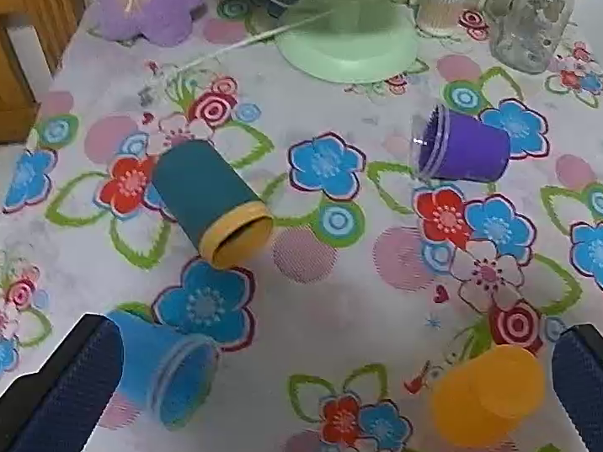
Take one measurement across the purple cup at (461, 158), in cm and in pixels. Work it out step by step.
Physical span ~ 6.3 cm
Opposite edges: (453, 181), (475, 118)
Span in the image = sqrt((475 - 453)**2 + (181 - 118)**2) = 67 px
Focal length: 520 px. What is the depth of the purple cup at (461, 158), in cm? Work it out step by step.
Distance = focal length * physical span / span in the image = 520 * 6.3 / 67 = 48.9 cm
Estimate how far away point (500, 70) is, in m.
0.621
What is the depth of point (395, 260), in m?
0.445
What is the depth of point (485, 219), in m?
0.480
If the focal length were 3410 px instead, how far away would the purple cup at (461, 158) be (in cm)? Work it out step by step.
Distance = focal length * physical span / span in the image = 3410 * 6.3 / 67 = 320.6 cm
